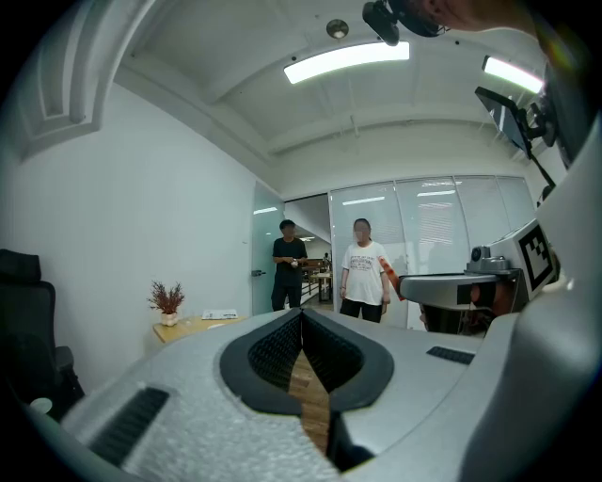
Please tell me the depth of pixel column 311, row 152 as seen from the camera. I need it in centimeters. approx. 260.4 cm
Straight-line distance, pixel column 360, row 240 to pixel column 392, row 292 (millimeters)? approx. 963 mm
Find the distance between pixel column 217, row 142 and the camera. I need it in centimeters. approx. 154.0 cm
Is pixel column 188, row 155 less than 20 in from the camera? no
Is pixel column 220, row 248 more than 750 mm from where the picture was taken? yes
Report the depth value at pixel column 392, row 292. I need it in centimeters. approx. 174.7 cm
